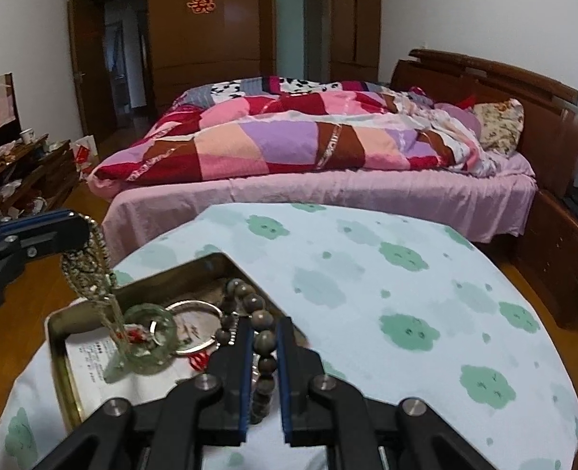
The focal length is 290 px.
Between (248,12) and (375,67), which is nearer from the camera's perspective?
(248,12)

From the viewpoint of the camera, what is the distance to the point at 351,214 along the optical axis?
0.439 metres

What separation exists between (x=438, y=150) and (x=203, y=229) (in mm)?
1085

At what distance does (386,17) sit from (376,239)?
3524mm

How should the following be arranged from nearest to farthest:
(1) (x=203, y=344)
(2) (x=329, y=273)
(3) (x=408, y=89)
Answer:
(1) (x=203, y=344)
(2) (x=329, y=273)
(3) (x=408, y=89)

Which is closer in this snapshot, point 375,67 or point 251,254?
point 251,254

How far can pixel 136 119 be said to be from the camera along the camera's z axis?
3752mm

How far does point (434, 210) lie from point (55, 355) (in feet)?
3.750

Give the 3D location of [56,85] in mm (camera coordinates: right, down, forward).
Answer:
(-2192, -1515, 1885)

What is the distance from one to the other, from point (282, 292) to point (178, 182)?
0.665 meters

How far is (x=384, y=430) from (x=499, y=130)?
1.757 m

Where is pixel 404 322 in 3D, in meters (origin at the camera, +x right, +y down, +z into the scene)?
(0.123, 0.090, 0.281)

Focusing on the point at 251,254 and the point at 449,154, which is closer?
the point at 251,254

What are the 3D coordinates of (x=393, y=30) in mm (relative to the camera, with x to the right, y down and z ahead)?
(1229, -2300, 2554)

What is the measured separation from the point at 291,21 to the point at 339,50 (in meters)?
0.983

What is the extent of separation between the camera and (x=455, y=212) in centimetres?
103.7

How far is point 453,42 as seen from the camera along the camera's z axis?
180.1cm

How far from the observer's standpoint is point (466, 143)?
1.105 metres

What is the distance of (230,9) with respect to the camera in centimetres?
238.7

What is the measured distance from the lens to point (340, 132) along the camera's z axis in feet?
3.250

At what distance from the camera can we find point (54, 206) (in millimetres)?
1550

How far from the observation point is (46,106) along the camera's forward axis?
177.6 cm

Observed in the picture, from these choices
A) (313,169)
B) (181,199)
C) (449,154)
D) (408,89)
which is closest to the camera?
(181,199)
